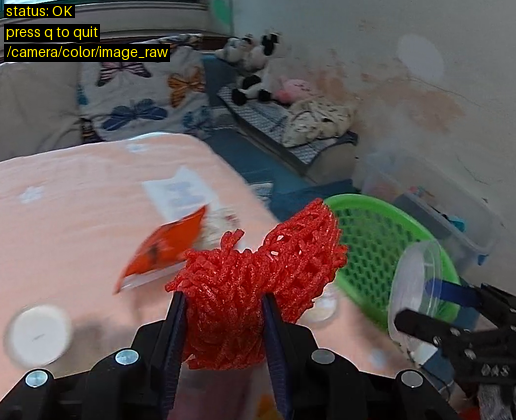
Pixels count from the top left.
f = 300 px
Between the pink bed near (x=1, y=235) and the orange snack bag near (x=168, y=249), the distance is 25.7 centimetres.
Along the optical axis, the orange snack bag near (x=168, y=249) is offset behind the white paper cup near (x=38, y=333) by 11.6 centimetres.
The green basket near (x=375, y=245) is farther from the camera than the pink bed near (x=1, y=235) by 25.0 centimetres.
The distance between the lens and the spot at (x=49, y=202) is 36.2 centimetres.
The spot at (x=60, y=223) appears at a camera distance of 33.4 centimetres.
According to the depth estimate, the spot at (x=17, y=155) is 81.0 centimetres from the camera.
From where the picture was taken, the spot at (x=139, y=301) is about 27.6 centimetres away.
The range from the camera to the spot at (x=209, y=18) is 176.5 centimetres.
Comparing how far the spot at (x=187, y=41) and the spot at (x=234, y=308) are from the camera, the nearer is the spot at (x=234, y=308).
